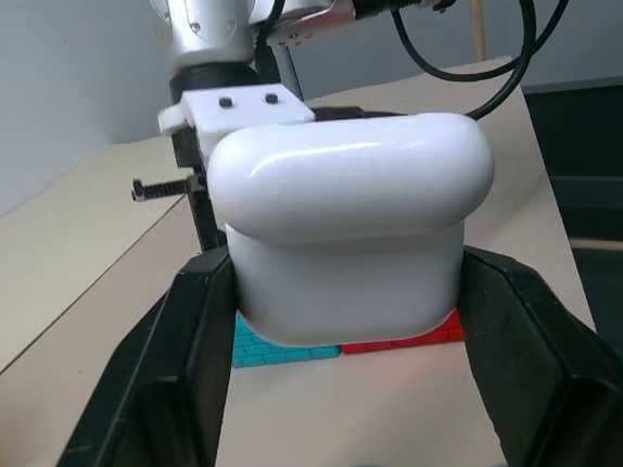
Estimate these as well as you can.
The camera is separated from the point at (337,175) by 7.2 cm.
For the point at (277,27) versus the case at (353,231), closer to the camera is the case at (353,231).
The photo places the point at (434,221) at a depth of 7.7 cm.
The point at (366,290) appears at a camera distance of 8.9 cm.
The point at (522,297) has a depth from the camera of 7.0 cm.
